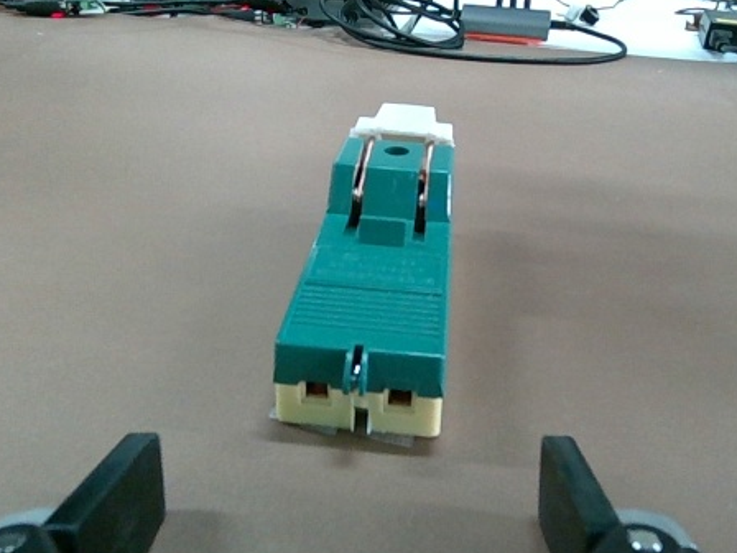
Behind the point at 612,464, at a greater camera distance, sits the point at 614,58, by 402 mm.
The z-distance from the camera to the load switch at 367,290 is 181 mm.
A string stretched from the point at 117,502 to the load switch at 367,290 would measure 81 mm.
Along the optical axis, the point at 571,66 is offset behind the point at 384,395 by 377 mm.
